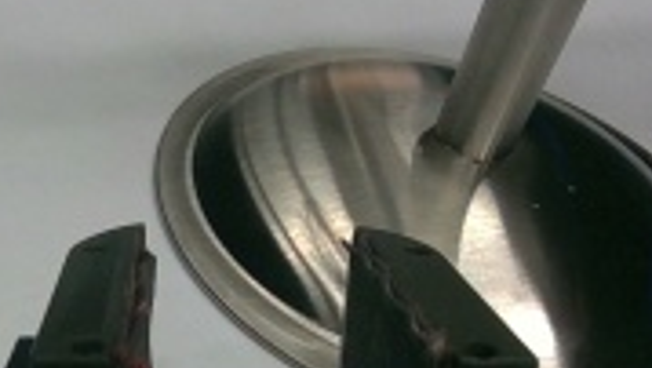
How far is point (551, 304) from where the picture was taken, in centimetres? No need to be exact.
18 cm
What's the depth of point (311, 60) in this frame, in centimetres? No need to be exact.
25 cm
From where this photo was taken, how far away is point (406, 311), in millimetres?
85 mm
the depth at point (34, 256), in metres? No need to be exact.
0.17 m
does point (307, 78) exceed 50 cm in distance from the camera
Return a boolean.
false
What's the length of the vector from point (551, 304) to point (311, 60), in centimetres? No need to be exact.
11 cm
